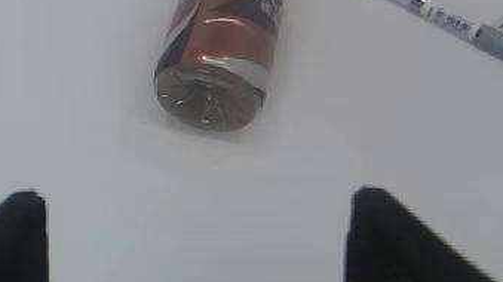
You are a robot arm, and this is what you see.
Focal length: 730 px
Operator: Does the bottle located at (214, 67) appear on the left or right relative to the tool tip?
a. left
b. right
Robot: b
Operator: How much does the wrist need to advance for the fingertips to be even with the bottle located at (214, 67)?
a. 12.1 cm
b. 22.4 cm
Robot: b
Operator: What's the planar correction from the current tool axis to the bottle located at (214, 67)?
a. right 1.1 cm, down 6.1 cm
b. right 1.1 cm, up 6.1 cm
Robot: a
